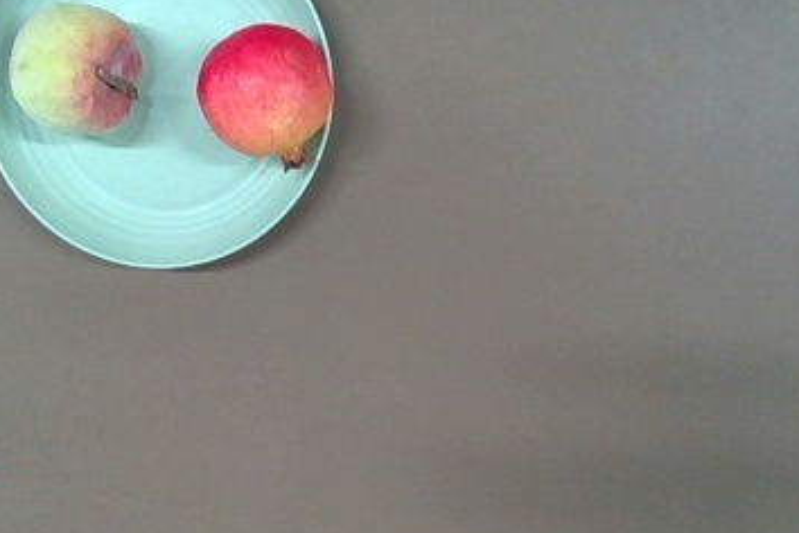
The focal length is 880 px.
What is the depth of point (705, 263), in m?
0.590
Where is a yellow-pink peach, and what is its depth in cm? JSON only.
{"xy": [75, 66], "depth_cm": 51.2}
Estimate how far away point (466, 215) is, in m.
0.589
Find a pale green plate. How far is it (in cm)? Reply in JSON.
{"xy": [165, 213], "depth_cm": 59.1}
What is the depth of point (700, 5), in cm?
55.6
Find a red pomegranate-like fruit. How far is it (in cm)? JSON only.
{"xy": [265, 89], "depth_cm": 50.5}
